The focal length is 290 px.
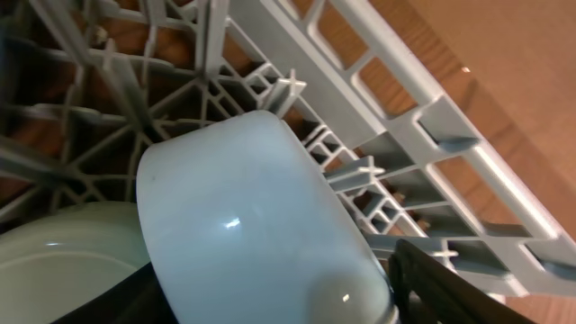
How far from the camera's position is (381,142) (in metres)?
0.203

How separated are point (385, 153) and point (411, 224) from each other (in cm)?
6.1

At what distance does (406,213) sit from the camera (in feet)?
0.723

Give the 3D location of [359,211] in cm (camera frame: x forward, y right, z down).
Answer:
(20.9, 5.3, 3.7)

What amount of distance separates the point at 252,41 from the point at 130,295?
0.192 metres

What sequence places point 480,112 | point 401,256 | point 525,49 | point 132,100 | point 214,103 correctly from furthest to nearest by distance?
point 480,112
point 525,49
point 214,103
point 132,100
point 401,256

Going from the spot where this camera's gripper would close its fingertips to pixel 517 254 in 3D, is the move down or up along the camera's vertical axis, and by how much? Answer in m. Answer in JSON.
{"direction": "down", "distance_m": 0.021}

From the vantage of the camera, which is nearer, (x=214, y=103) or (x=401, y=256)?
(x=401, y=256)

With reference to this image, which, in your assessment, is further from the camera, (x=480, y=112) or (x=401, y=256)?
(x=480, y=112)

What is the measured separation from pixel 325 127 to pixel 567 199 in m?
0.289

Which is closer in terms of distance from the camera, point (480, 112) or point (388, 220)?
point (388, 220)

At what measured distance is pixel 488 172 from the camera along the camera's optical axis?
149mm

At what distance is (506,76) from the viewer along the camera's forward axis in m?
0.282

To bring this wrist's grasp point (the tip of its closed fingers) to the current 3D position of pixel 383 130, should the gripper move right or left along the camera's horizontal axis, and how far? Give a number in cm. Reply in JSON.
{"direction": "right", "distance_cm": 6.1}

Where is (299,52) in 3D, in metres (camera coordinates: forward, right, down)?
(0.185, 0.009, -0.069)

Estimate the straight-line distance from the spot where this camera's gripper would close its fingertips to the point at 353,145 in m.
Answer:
0.133

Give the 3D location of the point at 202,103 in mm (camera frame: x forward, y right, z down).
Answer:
(194, -55, -38)

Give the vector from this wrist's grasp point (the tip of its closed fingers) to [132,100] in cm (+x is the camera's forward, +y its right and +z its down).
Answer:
(5.1, -7.6, -6.5)

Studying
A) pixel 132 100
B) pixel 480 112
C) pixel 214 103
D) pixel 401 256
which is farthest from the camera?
pixel 480 112

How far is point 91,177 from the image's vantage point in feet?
0.542

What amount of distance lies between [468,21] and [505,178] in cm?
19.9

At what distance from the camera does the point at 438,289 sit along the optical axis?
0.066 metres

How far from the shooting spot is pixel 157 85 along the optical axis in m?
0.193

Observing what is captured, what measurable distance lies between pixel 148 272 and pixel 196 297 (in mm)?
14

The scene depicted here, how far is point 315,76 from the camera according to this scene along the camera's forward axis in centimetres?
19.0

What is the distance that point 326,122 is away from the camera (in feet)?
0.703

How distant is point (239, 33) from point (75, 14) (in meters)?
0.106
